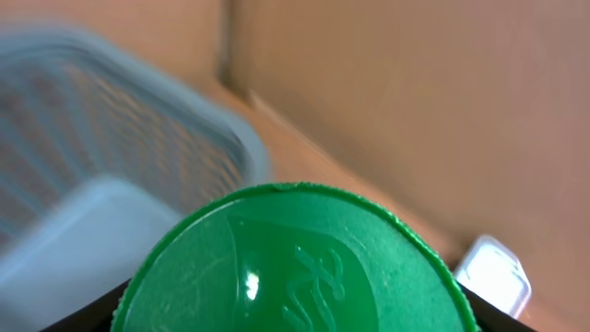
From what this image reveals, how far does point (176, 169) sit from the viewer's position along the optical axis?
1.284ft

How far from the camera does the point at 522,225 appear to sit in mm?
538

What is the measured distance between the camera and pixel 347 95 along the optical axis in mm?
594

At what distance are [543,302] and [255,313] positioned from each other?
77.5cm

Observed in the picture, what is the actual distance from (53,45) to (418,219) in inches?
25.21

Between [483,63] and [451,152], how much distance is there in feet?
0.55

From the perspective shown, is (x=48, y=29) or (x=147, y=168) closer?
(x=48, y=29)

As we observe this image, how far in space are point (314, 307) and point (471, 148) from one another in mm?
538

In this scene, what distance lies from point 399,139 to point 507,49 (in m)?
0.23

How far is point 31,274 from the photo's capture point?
390 mm

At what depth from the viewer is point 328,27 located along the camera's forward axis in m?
0.53

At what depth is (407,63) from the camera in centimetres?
48.3

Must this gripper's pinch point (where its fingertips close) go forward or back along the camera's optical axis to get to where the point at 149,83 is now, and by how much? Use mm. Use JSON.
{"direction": "forward", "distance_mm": 205}

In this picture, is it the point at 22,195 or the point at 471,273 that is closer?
the point at 22,195

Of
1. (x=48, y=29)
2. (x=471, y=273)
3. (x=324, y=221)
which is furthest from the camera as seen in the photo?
(x=471, y=273)

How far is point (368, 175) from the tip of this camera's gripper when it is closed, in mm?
580

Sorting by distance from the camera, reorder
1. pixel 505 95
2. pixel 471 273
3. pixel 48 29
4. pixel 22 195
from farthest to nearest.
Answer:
1. pixel 471 273
2. pixel 505 95
3. pixel 22 195
4. pixel 48 29

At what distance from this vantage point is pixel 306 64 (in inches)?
23.90

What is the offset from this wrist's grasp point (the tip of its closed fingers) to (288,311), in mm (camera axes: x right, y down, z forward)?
(-1, -6, -39)

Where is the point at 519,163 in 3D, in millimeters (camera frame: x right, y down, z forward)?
(355, -5, 472)

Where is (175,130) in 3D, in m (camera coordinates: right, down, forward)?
(-0.134, -0.041, 0.333)

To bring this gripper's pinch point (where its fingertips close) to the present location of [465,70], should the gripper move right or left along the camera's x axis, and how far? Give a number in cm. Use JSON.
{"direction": "right", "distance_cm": 25.0}

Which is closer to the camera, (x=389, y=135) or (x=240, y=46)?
(x=389, y=135)

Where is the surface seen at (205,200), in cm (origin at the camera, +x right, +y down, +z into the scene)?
(-12.5, 4.6, 41.2)

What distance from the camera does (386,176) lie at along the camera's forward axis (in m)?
0.66

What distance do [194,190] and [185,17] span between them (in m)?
0.40

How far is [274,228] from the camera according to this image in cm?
6.2
